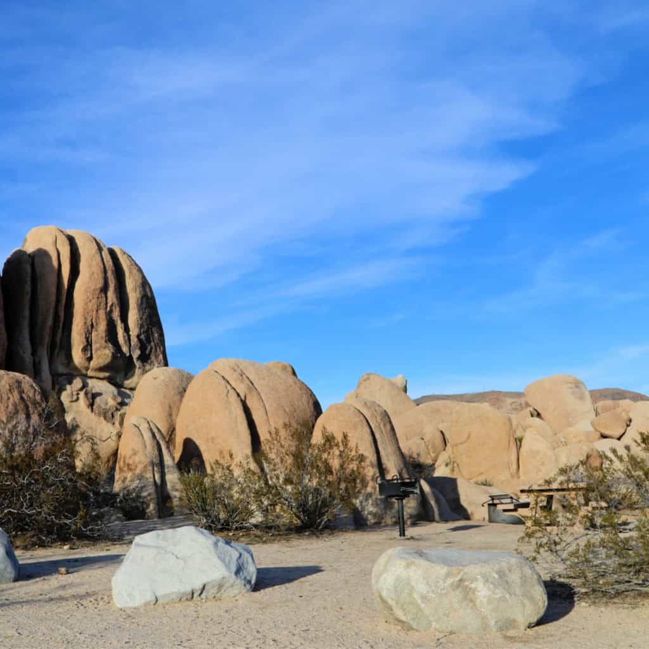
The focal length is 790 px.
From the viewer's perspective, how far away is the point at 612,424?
28.9 meters

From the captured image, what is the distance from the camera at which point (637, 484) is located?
8.21 meters

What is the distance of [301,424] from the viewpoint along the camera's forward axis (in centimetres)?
1781

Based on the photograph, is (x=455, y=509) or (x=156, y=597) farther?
(x=455, y=509)

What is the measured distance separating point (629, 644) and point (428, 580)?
160 centimetres

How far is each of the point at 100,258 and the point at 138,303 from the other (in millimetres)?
2246

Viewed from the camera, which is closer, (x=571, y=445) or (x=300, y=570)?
(x=300, y=570)

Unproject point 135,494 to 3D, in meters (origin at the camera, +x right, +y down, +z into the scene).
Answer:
(-3.92, 3.52, 16.42)

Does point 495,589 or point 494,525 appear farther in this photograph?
point 494,525

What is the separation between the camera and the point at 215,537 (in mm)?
8516

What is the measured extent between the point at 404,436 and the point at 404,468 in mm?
11629

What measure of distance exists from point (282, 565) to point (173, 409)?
1264 cm

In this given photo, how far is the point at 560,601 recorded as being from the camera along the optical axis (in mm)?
7648

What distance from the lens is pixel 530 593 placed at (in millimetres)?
6625

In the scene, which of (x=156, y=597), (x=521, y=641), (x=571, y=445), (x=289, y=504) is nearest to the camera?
(x=521, y=641)

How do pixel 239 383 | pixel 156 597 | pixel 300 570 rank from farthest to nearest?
pixel 239 383 → pixel 300 570 → pixel 156 597

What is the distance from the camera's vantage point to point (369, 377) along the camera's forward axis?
113ft

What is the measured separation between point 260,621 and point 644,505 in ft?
13.2

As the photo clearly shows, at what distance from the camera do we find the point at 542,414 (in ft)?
115

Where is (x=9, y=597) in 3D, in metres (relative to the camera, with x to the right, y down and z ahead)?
(-3.33, 2.90, 8.38)

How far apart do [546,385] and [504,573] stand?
29638mm

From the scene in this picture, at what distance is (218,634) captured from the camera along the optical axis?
6.64 meters

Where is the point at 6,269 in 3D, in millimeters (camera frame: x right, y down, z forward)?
(-11609, -1998, 28859)
